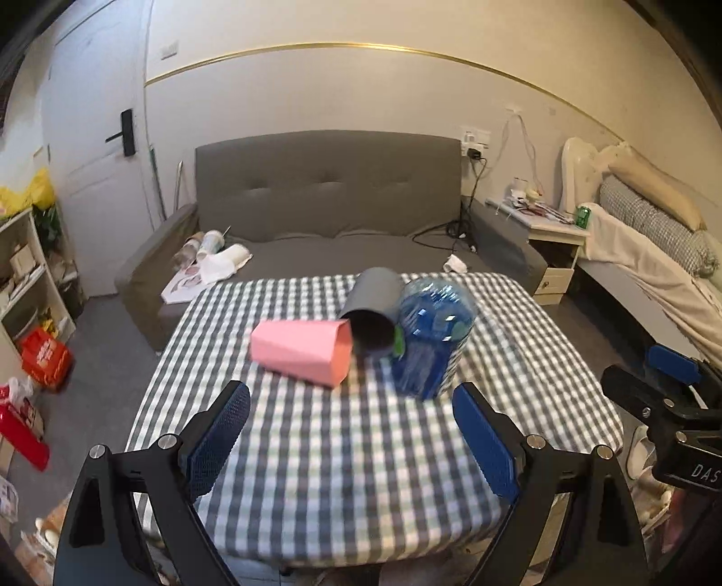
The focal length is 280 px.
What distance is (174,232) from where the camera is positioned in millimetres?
875

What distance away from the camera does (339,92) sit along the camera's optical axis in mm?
903

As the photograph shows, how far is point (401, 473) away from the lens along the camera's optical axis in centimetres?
20.2

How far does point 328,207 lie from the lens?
41.93 inches

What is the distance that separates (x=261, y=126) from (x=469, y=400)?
1253 mm

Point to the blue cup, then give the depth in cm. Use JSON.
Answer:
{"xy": [432, 336], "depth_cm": 21.5}

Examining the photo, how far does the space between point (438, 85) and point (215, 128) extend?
1.003 meters

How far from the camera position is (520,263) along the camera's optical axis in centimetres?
78.2

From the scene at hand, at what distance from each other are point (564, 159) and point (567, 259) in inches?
22.19

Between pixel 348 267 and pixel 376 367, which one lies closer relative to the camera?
pixel 376 367

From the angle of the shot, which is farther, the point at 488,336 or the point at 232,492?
the point at 488,336

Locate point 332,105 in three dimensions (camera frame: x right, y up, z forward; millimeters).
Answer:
(-75, 854, 935)

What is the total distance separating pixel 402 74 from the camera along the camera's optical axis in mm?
862

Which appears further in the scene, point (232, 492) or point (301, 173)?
point (301, 173)

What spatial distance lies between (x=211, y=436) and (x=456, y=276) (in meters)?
0.461

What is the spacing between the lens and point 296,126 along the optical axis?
0.975 m

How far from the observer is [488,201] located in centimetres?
122.5

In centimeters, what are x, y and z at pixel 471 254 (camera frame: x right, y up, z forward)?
(47.1, 21.1, 100.1)
